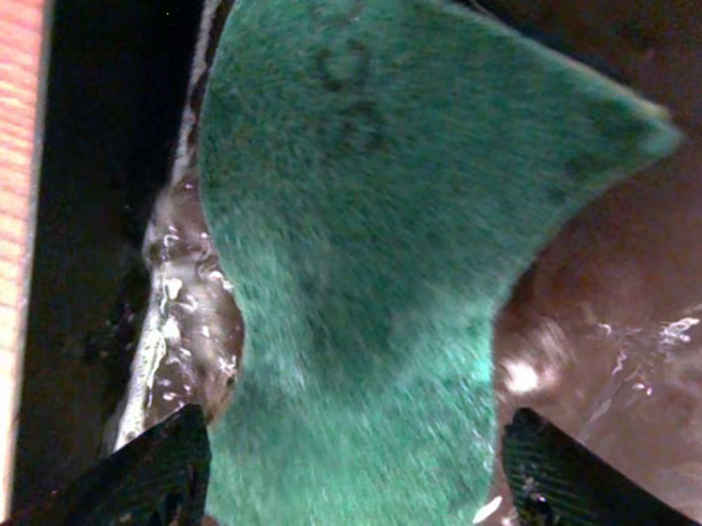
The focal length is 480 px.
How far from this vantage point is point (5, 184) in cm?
11.2

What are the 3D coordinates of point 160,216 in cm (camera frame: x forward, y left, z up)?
(11.3, 4.5, 1.1)

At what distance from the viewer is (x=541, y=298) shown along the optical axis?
0.374ft

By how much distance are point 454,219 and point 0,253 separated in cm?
11.1

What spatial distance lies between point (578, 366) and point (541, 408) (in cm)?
1.5

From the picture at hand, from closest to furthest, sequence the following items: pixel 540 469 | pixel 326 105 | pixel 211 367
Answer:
pixel 540 469 → pixel 326 105 → pixel 211 367

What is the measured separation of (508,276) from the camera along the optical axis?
11.1cm

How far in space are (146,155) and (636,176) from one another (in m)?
0.108

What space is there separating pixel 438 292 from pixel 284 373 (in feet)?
0.142

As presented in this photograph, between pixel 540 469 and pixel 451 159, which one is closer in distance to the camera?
pixel 540 469

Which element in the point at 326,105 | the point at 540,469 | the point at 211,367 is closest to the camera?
the point at 540,469

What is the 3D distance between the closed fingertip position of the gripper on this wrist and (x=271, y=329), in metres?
0.035

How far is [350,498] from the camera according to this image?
12.5 centimetres

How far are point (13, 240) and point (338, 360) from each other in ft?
0.279

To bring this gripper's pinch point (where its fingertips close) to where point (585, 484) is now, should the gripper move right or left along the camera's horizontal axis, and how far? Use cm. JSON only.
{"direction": "right", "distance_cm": 3.2}

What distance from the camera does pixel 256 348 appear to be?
11.9 cm

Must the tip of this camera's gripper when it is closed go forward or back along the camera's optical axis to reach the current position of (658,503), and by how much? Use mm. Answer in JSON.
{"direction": "back", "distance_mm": 36}

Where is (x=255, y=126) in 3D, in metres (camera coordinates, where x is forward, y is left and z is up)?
(0.104, 0.021, 0.030)

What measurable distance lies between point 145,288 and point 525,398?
100mm

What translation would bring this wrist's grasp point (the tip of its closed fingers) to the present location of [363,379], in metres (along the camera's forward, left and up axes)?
(0.022, -0.003, 0.005)

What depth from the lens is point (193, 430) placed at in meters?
0.088

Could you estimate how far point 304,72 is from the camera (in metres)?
0.099

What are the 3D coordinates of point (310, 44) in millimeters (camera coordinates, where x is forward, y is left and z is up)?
(97, 8, 45)

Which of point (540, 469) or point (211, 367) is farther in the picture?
point (211, 367)

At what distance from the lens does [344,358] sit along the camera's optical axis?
0.116m

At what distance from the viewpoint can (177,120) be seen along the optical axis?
0.106 meters
